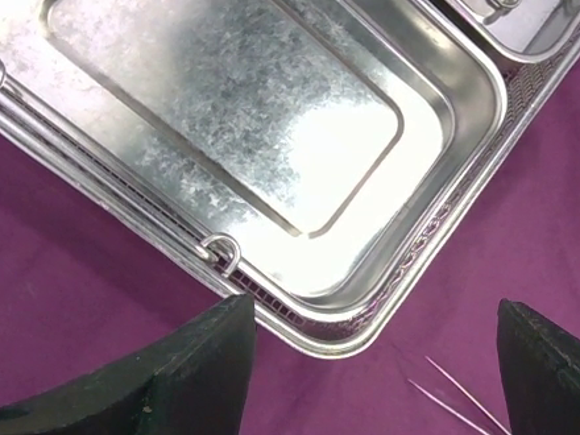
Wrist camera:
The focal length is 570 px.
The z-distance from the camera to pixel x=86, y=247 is 29.2 centimeters.
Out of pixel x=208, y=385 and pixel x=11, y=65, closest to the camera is pixel x=208, y=385.
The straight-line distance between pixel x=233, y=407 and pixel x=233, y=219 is 17.3 centimeters.
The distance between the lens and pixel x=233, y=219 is 29.7 centimeters.
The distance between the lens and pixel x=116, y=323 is 29.0 centimeters.
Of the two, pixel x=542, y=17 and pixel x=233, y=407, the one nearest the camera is pixel x=233, y=407.
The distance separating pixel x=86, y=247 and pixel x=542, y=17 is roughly 29.3 centimeters.
